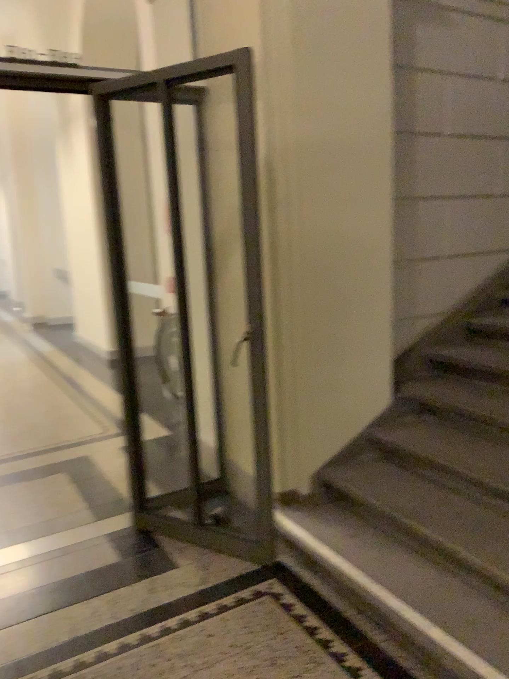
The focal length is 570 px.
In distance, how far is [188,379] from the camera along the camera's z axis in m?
2.55

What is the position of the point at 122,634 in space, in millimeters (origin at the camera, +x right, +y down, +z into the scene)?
(-490, 1093, 2114)

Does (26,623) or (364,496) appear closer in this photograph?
(26,623)

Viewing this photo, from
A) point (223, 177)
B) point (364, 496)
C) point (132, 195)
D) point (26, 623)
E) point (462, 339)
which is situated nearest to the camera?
point (26, 623)

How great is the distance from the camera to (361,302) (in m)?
2.78

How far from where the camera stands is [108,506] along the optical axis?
312cm

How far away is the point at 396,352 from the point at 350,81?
152cm

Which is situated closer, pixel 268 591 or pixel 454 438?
pixel 268 591

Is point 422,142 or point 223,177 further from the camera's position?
point 422,142

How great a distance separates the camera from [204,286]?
3172mm

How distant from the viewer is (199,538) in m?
2.71

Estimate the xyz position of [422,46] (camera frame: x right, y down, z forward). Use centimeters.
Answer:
(93, -161, 313)

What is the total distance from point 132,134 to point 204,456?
9.31ft

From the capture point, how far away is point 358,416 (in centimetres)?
289

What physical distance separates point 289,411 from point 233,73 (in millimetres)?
1471

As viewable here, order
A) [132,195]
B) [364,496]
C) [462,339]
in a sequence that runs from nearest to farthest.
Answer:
[364,496], [462,339], [132,195]

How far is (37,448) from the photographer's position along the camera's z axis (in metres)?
4.01

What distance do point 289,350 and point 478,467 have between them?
3.10 feet

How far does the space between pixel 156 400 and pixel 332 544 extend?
98.6 inches

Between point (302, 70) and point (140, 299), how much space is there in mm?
2806

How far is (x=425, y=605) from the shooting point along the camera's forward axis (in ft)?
6.54

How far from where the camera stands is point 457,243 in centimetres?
352

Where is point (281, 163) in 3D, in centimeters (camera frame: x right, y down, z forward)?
(12, -76, 247)
